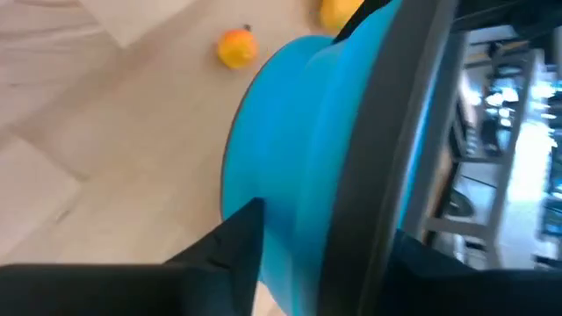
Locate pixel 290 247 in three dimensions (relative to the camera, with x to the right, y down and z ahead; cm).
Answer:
(0.4, 2.6, 8.4)

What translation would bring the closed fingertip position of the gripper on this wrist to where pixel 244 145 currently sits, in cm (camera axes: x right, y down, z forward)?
(-2.4, -2.4, 0.1)

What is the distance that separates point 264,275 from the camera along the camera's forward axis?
10.5 centimetres

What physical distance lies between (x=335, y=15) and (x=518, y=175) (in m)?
0.265

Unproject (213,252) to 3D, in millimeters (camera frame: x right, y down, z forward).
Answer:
(-15, 21, 64)

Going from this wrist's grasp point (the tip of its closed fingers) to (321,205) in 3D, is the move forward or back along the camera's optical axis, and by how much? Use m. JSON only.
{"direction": "back", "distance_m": 0.037}

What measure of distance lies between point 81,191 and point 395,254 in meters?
0.182

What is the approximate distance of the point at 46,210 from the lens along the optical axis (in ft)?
0.529

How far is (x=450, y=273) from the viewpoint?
5.5cm

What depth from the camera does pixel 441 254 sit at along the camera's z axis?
2.49 inches

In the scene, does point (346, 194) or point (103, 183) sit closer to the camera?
point (346, 194)

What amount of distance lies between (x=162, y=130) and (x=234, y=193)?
0.117 metres

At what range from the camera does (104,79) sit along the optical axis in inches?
7.05

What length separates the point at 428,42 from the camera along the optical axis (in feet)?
0.204

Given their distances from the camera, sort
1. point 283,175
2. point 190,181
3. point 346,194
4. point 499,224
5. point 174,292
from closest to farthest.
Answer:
point 174,292
point 346,194
point 283,175
point 190,181
point 499,224

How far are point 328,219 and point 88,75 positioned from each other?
178 mm

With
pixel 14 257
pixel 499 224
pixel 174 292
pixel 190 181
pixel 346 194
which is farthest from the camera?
pixel 499 224

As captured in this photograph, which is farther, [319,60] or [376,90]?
[319,60]

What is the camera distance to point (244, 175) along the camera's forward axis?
0.356ft

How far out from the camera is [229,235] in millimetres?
72

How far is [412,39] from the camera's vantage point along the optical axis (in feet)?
0.212

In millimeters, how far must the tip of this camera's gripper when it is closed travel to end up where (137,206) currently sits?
137

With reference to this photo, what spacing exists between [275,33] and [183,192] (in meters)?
0.171

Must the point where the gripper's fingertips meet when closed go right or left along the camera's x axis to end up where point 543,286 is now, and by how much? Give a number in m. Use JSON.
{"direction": "right", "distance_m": 0.021}

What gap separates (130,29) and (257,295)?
0.242 m

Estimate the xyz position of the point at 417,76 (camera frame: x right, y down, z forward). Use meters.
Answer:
(0.030, -0.018, 0.061)

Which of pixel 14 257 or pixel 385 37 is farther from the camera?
pixel 14 257
